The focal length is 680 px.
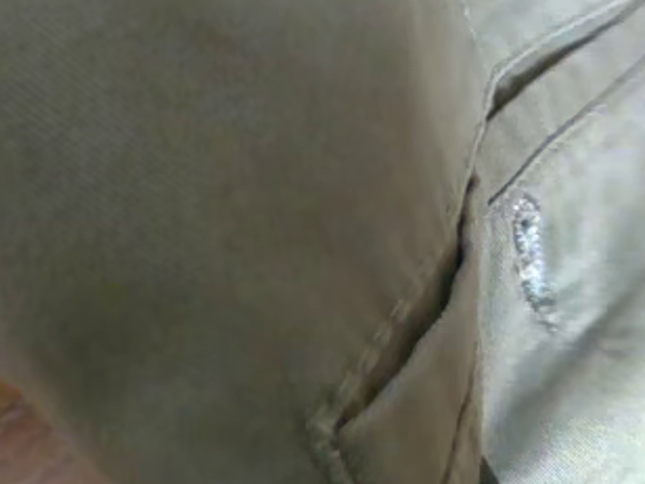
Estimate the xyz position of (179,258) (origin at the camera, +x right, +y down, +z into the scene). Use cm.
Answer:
(-1.9, 0.2, 9.7)

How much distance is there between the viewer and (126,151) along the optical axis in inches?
3.73

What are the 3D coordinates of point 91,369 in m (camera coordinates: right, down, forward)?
(-0.030, 0.017, 0.093)

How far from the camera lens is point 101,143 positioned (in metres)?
0.093

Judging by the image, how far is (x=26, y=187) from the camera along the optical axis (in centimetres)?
9.0

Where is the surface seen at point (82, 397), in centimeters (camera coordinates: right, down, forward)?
(-3.1, 2.1, 9.3)

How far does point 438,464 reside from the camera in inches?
3.50

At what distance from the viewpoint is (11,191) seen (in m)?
0.090

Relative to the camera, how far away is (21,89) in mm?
90

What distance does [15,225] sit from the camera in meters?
0.090

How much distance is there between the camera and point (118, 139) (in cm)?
9.4

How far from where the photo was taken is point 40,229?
3.58 inches
